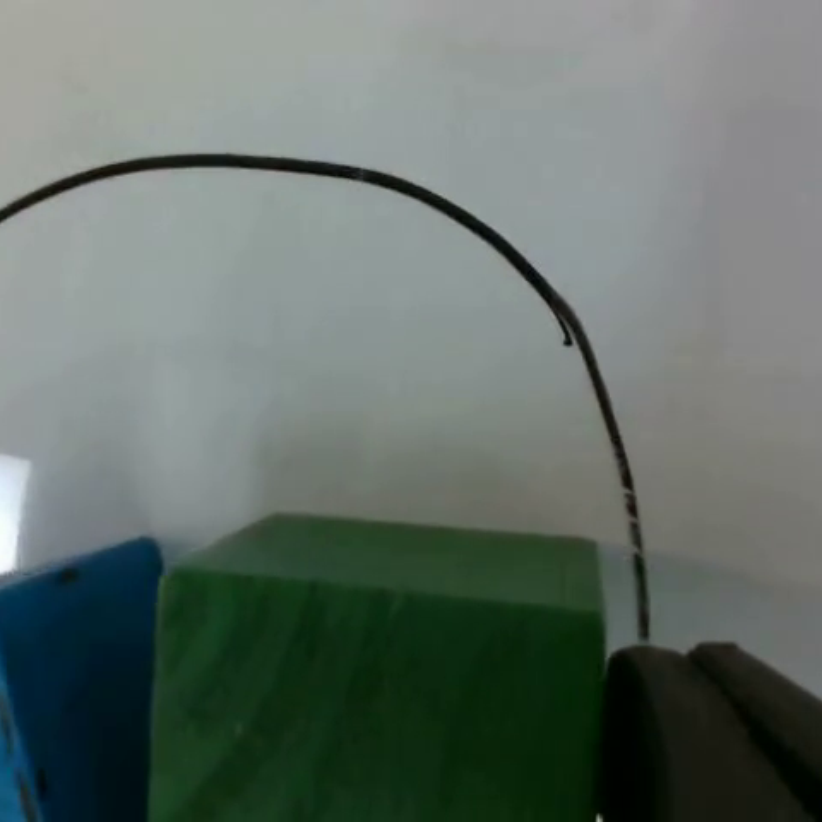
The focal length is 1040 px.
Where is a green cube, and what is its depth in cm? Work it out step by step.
Pixel: (358, 672)
Edges: (158, 668), (601, 668)
Apparent size = 601 - 158 = 443 px
Real size: about 4.8 cm
Depth = focal length * real size / apparent size = 1040 * 4.8 / 443 = 11.3 cm
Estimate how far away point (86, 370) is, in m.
0.178
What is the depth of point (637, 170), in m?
0.152
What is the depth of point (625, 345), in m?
0.153
